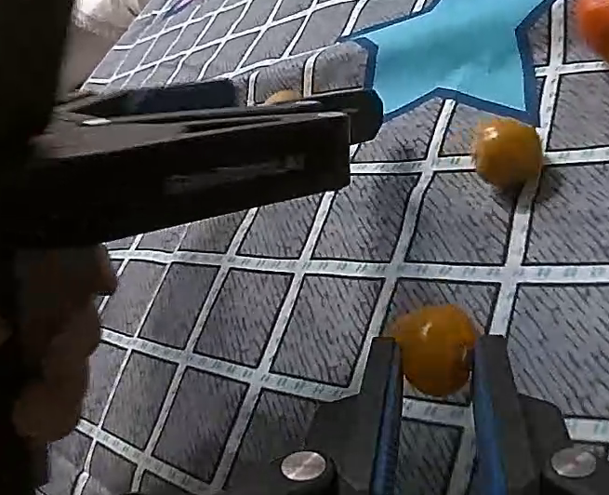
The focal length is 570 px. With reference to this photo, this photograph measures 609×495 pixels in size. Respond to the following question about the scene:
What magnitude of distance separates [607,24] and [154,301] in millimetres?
212

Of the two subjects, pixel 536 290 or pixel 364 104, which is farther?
pixel 364 104

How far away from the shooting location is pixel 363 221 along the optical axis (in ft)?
0.660

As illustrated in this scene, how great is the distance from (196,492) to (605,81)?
0.199 meters

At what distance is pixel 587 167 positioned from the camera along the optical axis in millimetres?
158

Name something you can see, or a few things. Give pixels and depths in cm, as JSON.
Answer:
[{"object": "small orange fruit", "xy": [436, 347], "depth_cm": 12.0}]

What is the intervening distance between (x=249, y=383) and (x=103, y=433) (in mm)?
82

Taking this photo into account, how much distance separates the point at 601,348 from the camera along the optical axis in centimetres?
12.8

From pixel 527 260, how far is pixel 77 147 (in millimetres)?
122

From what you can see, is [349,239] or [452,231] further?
[349,239]

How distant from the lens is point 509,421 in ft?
0.276

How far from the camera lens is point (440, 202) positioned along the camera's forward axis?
0.185 m

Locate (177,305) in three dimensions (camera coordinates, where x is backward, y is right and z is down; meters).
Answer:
(-0.238, -0.054, 0.025)

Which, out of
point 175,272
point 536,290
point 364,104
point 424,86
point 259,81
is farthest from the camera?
point 259,81

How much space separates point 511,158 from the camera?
0.535ft

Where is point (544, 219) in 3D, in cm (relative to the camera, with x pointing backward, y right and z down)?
(-15.8, 7.0, -0.8)

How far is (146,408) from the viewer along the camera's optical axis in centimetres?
21.7

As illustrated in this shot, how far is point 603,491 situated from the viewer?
0.063m
